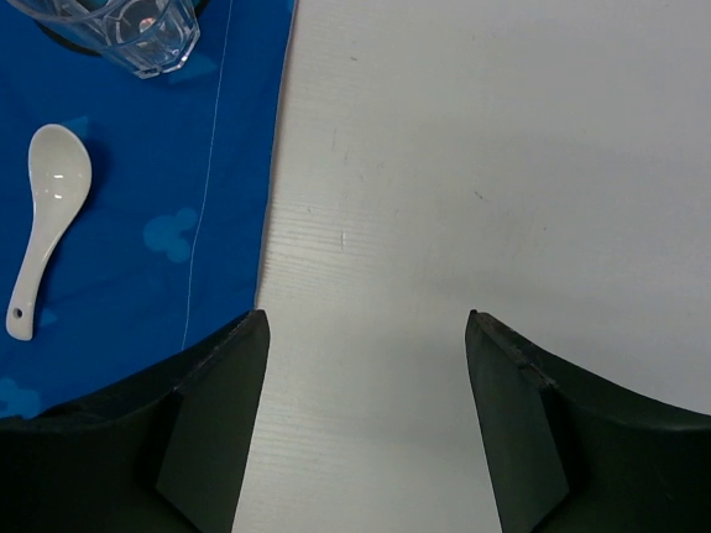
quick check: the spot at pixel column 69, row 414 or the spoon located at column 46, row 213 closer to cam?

the spot at pixel column 69, row 414

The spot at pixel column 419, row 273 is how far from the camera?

30.8 cm

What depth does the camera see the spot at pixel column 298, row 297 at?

30.9 cm

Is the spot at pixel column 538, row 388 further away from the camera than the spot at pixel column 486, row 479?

no

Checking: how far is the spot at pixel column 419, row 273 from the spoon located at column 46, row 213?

24.0 cm

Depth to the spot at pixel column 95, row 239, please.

31.3 cm

